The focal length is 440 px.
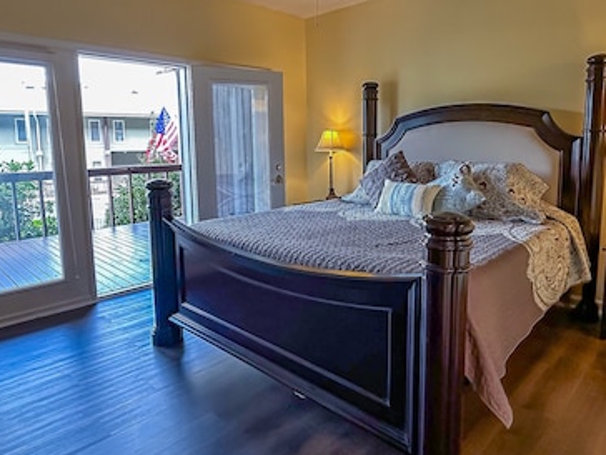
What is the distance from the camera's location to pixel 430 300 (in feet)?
4.76

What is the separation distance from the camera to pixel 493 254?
6.62 feet

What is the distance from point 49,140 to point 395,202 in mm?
2573

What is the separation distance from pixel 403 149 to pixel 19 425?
10.7 feet

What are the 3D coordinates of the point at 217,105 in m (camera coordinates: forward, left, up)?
(4.12, 0.79, 1.15)

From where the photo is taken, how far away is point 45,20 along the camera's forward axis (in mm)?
3116

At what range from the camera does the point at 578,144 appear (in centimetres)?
290

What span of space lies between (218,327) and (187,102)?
2287 mm

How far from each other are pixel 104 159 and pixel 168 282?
4.35m

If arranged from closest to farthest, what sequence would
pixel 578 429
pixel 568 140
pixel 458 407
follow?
pixel 458 407 → pixel 578 429 → pixel 568 140

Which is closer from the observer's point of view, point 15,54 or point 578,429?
point 578,429

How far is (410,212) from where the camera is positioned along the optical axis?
2978 mm

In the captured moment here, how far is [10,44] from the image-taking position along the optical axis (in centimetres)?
304

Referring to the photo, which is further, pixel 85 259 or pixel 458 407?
pixel 85 259

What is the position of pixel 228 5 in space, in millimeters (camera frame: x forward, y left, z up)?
(4098, 691, 2112)

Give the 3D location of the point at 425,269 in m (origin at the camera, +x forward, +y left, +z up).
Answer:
(1.44, -0.41, -0.13)

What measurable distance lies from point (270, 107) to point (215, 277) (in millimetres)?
2471

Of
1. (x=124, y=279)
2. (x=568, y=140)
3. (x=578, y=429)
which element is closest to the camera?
(x=578, y=429)

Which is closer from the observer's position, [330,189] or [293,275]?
[293,275]

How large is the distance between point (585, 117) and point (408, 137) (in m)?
1.43

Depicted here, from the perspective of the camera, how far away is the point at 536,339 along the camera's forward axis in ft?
9.36

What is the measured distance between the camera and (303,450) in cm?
194

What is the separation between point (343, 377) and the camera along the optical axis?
6.25 feet
